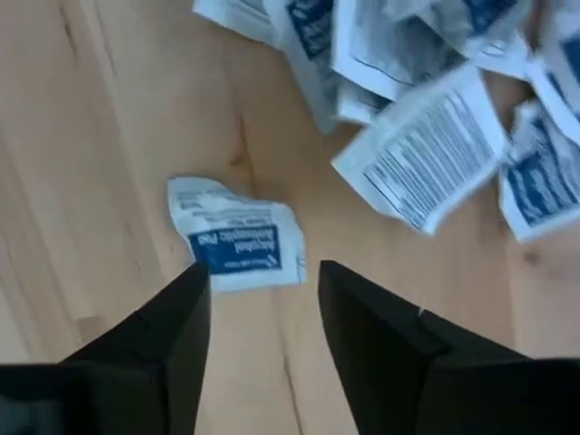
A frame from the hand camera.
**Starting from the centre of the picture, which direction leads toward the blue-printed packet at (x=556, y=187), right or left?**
right

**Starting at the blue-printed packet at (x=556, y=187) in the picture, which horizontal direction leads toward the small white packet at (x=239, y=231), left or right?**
left

